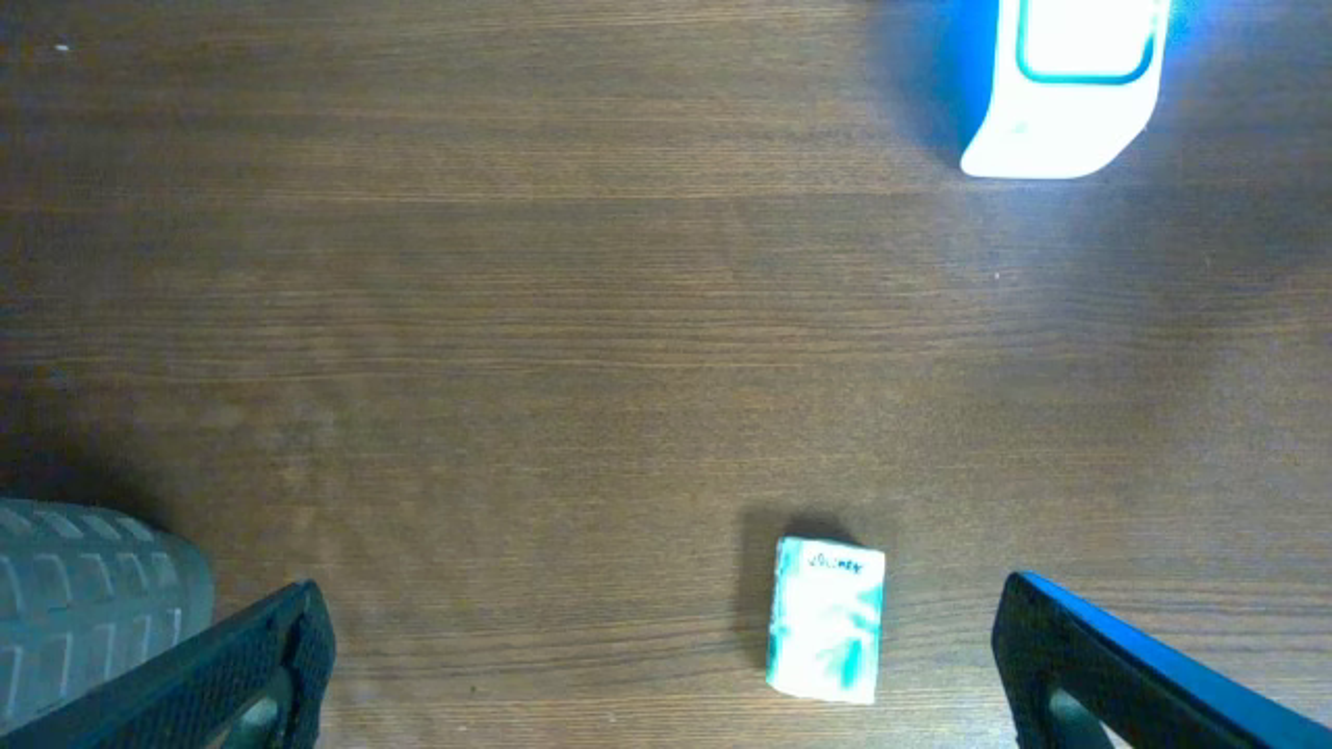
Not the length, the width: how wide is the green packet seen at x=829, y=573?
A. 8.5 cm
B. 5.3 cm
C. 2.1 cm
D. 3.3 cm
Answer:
B.
